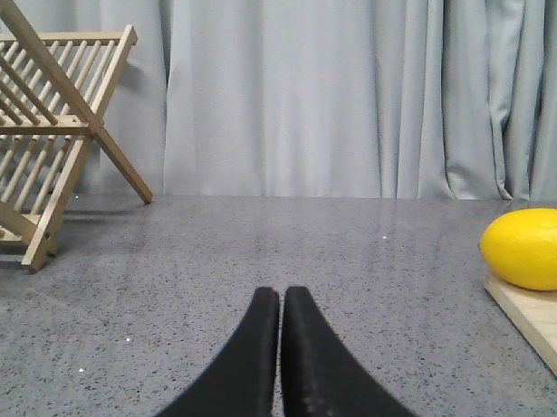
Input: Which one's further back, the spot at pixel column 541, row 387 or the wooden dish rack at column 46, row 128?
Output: The wooden dish rack at column 46, row 128, I'd say.
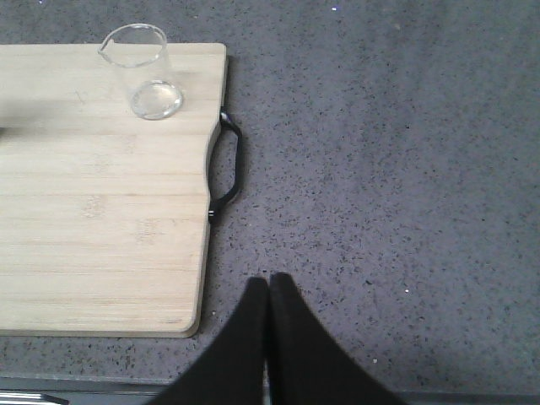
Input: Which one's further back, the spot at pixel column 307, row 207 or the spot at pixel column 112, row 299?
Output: The spot at pixel column 307, row 207, I'd say.
